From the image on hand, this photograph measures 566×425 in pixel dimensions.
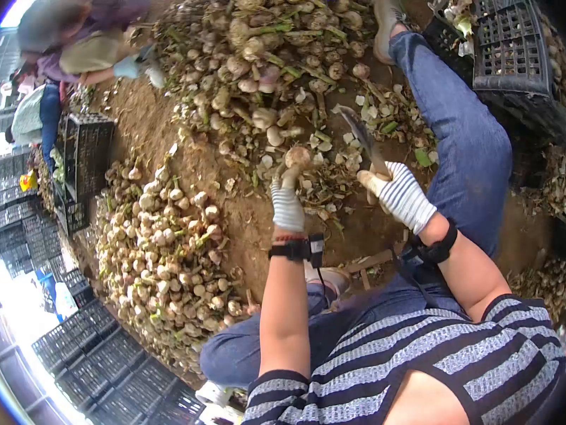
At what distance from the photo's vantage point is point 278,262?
1.240 ft

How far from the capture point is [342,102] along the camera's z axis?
52.7cm

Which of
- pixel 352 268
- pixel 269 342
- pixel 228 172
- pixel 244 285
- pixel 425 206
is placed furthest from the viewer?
pixel 244 285

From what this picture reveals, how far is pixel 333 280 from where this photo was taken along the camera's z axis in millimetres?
586

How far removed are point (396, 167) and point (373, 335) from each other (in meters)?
0.247

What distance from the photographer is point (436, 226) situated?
0.809 feet

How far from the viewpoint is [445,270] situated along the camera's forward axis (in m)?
0.272

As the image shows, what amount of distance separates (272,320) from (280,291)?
2.09 inches

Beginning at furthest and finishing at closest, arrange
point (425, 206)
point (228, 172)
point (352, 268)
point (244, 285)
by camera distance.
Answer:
point (244, 285) > point (228, 172) > point (352, 268) > point (425, 206)

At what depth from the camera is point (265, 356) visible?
0.307 m

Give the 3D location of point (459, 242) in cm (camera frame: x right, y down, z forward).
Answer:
(25.8, 4.6, 23.7)

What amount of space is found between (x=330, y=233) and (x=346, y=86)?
432 mm

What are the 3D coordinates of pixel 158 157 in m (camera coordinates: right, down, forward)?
(-0.508, -0.221, 0.758)

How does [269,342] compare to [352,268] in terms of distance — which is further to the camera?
[352,268]

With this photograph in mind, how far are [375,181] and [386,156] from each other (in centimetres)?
32.6

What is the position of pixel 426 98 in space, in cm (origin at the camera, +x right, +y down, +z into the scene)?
(29.7, -23.2, 32.7)

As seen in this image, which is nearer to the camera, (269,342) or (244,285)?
(269,342)

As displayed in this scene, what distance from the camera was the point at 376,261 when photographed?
2.049 feet

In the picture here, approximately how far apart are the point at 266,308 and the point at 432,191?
369mm

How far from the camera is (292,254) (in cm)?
39.0

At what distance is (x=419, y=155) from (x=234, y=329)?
653 millimetres

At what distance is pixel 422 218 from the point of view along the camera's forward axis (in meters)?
0.259

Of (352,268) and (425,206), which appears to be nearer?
(425,206)
